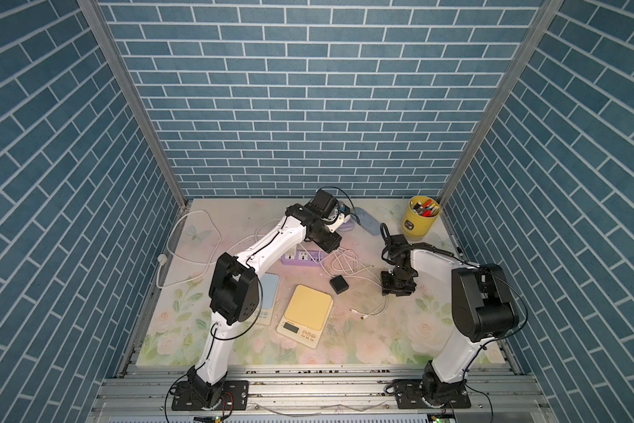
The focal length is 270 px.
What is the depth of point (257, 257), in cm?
55.8
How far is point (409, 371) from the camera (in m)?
0.83
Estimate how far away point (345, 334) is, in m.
0.87
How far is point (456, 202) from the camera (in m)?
1.18
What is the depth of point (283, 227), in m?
0.62
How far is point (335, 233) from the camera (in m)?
0.81
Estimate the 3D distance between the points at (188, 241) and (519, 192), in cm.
116.8
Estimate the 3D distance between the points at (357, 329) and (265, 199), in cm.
70.5
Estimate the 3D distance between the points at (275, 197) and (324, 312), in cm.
59.8
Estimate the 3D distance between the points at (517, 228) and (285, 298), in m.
0.77
